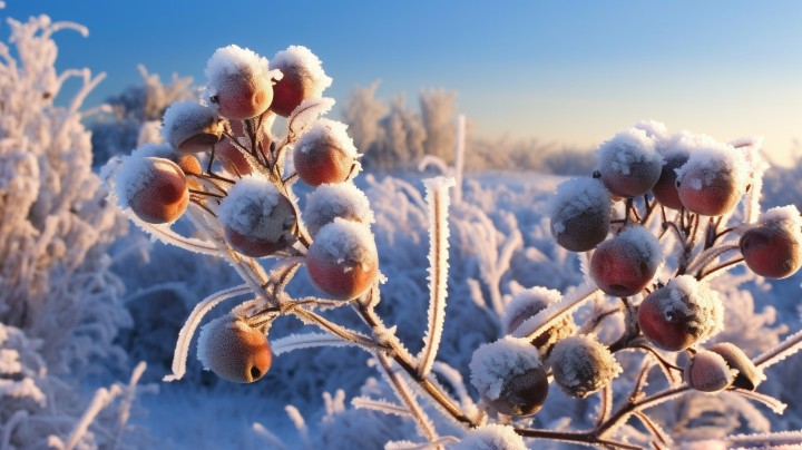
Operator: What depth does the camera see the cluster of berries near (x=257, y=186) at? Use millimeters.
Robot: I'd estimate 164mm.
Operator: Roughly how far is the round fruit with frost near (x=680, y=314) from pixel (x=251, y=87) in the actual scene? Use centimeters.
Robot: Approximately 7.6cm.
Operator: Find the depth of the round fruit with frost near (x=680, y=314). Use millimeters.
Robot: Approximately 173mm.
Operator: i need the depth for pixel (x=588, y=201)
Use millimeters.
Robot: Estimated at 175mm.
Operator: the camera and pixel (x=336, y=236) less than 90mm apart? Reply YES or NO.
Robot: NO
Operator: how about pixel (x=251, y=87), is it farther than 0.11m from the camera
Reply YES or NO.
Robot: YES
